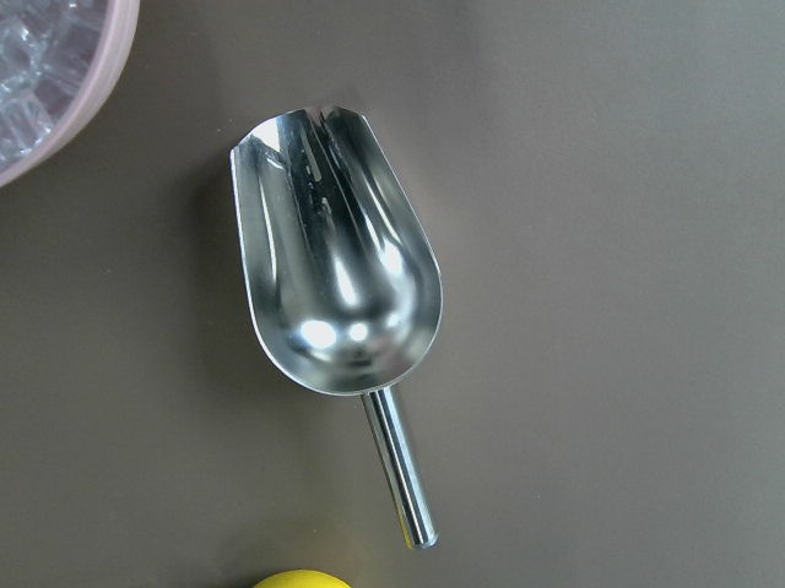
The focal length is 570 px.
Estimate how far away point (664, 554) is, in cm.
39.3
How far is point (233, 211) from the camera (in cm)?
30.8
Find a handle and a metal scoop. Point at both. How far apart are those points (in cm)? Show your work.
Handle: pixel (388, 429), depth ≈ 29.6 cm
Metal scoop: pixel (341, 270), depth ≈ 29.8 cm
Offset across the image ≈ 8.7 cm
Depth offset = 29.8 − 29.6 = 0.2 cm
Distance = √(offset across the image² + depth offset²) = √(8.7² + 0.2²) = 8.7 cm
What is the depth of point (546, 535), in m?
0.382
